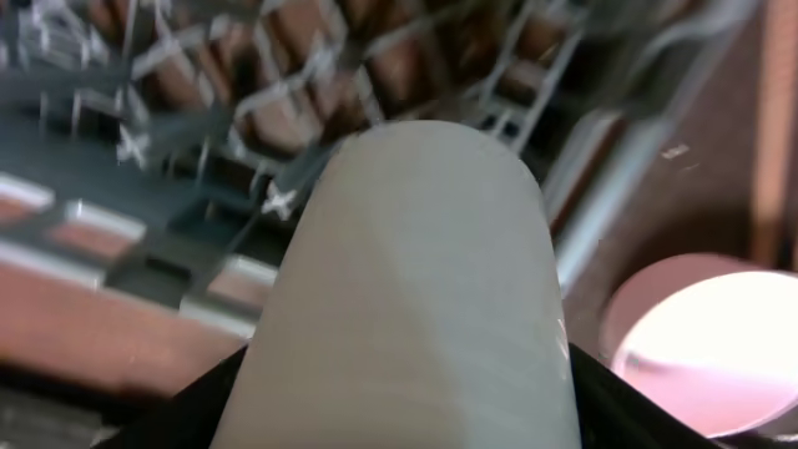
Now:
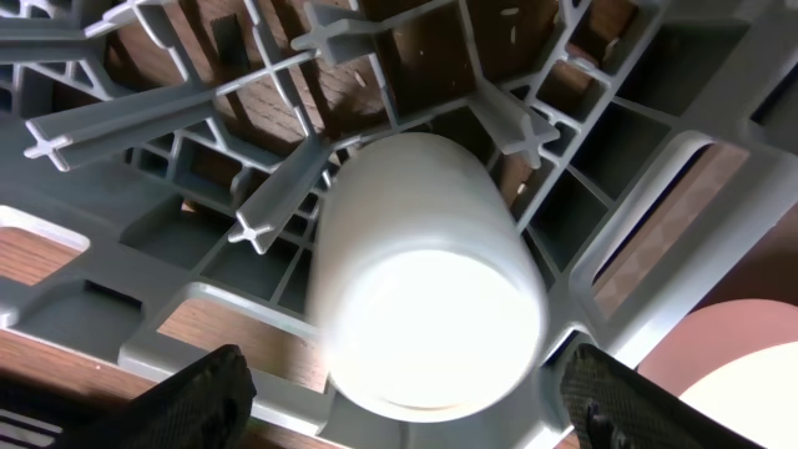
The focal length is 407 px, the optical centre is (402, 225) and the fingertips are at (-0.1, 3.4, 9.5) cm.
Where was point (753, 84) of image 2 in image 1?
[633, 71]
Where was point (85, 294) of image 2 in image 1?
[148, 265]
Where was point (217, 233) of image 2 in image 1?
[239, 225]
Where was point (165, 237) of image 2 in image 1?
[196, 231]
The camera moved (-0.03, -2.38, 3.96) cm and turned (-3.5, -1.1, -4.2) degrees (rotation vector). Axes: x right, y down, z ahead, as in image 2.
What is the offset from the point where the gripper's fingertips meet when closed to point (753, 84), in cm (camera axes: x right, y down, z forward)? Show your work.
In image 1: (633, 71)
Lens distortion: small
Corrected for the turn = (633, 71) rotated by (3.5, 1.1, 4.2) degrees = (661, 58)
Disparity in x = 661 - 753 = -92 px
Pixels from centre = 661 - 402 = 259 px
Depth = (focal length × move right - pixels from centre × move ahead) / disparity = (407 × (-0.03) - 259 × 3.96) / (-92) = (-12.21 - 1025.64) / (-92) = -1037.85 / (-92) = 11.3 cm
Right of the camera ≈ 9.9 cm
Down from the camera ≈ -4.0 cm
From the fingertips = (right, down, depth) - fingertips = (9.9, -4.0, 11.3) - (-0.1, 3.4, 9.5) = (10.0, -7.4, 1.8) cm
If I closed now, would that point be between the fingertips? no
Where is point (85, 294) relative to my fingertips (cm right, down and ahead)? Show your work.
In image 1: (148, 265)
Lens distortion: small
Corrected for the turn = (148, 265) rotated by (3.5, 1.1, 4.2) degrees = (158, 222)
Disparity in x = 158 - 85 = 73 px
Pixels from centre = 158 - 402 = -244 px
Depth = (focal length × move right - pixels from centre × move ahead) / disparity = (407 × (-0.03) - (-244) × 3.96) / 73 = (-12.21 - (-966.24)) / 73 = 954.03 / 73 = 13.1 cm
Right of the camera ≈ -10.4 cm
Down from the camera ≈ 2.3 cm
From the fingertips = (right, down, depth) - fingertips = (-10.4, 2.3, 13.1) - (-0.1, 3.4, 9.5) = (-10.3, -1.1, 3.6) cm
If I closed now, would that point be between the fingertips? no
